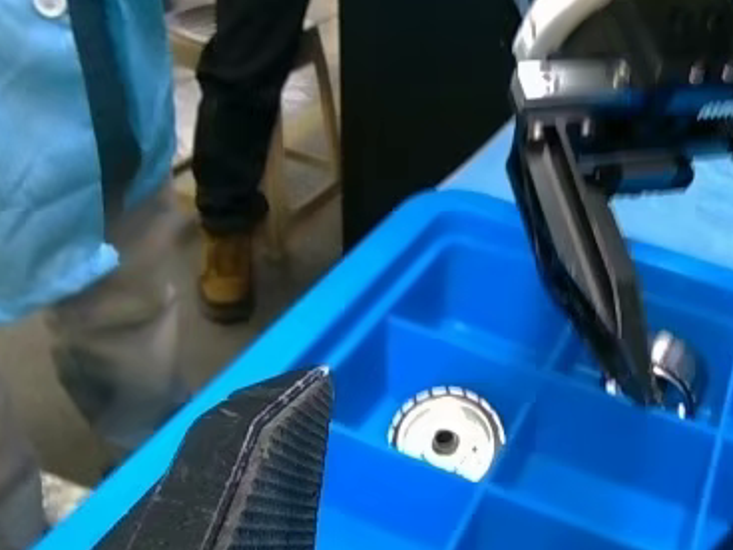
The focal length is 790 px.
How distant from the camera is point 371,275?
250 millimetres

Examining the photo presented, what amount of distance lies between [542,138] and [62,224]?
447 mm

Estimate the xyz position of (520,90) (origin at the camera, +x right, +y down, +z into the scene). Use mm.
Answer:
(39, -46, 195)

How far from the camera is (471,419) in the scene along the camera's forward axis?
0.228 meters

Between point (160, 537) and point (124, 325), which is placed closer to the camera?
point (160, 537)

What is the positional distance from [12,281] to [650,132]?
47.1cm

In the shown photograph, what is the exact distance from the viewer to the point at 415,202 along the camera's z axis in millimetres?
283

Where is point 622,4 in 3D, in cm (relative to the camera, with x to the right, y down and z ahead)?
(6.3, -6.6, 18.8)

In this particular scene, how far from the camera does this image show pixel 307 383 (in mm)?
97

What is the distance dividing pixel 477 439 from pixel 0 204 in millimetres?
406

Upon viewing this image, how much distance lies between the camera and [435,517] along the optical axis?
212 millimetres

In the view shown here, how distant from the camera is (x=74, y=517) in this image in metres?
0.171

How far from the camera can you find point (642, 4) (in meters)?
0.187

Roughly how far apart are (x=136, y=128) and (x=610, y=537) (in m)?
0.544

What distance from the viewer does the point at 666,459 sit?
21.9cm

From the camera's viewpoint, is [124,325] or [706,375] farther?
[124,325]

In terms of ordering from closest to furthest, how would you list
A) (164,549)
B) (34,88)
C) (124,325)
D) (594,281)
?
(164,549), (594,281), (34,88), (124,325)

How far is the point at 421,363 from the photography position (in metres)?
0.254

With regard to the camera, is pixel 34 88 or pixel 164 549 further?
pixel 34 88

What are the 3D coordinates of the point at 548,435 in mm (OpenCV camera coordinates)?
(56, 50, 235)

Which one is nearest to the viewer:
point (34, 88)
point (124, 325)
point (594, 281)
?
point (594, 281)

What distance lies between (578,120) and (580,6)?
2.8cm

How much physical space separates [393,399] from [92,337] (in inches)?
27.76
